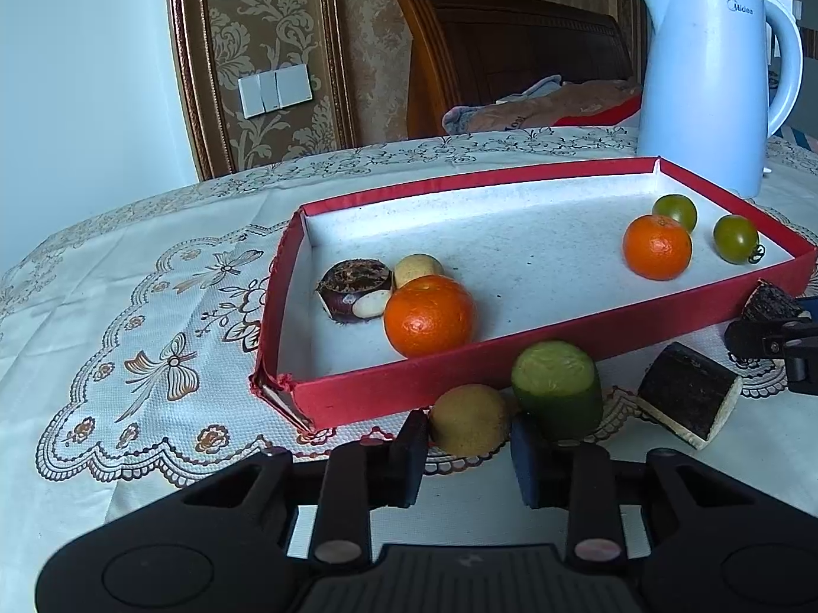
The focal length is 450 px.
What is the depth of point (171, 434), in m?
0.175
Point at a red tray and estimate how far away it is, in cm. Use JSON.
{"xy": [449, 377], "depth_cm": 17.1}
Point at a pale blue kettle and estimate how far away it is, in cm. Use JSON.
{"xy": [710, 81], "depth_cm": 34.1}
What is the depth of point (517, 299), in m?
0.251
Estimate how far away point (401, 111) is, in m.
1.196
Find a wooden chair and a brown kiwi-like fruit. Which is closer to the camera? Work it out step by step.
Wooden chair: at (508, 52), depth ≈ 131.9 cm
Brown kiwi-like fruit: at (468, 420), depth ≈ 15.0 cm
Depths: 15.0 < 131.9
Closer: brown kiwi-like fruit
